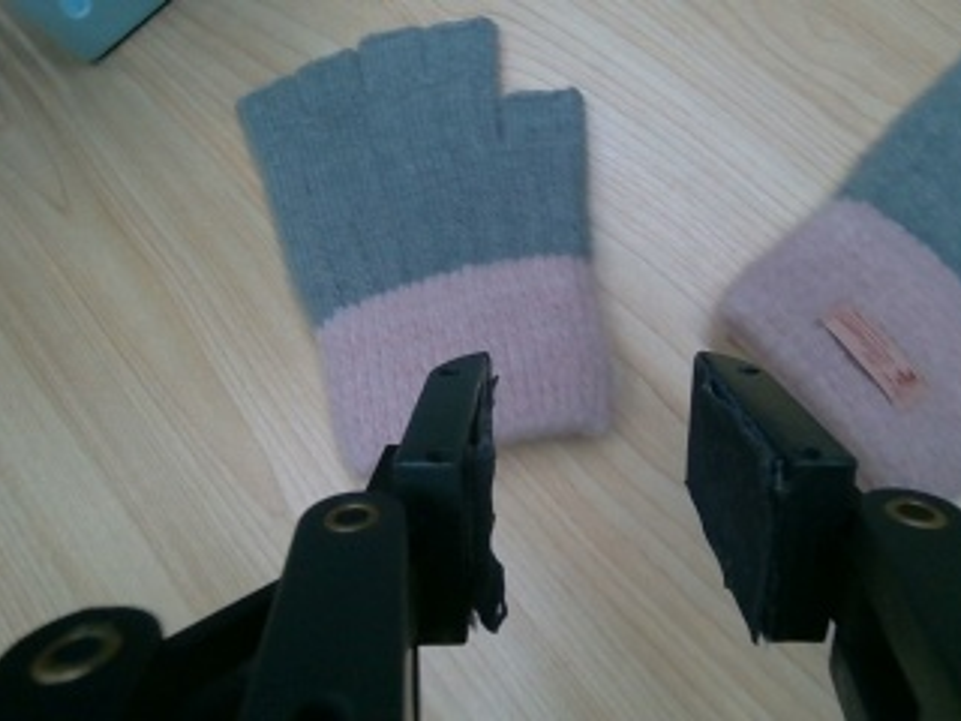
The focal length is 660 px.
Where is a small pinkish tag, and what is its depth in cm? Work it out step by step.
Position in the image: (863, 337)
Endpoints: (836, 307), (915, 398)
Apparent size = sqrt((915 - 836)**2 + (398 - 307)**2) = 121 px
Real size ~ 3.0 cm
Distance from the camera = focal length * real size / apparent size = 660 * 3.0 / 121 = 16.4 cm
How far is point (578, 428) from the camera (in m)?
0.182
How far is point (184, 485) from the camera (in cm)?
20.2
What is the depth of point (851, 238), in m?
0.180
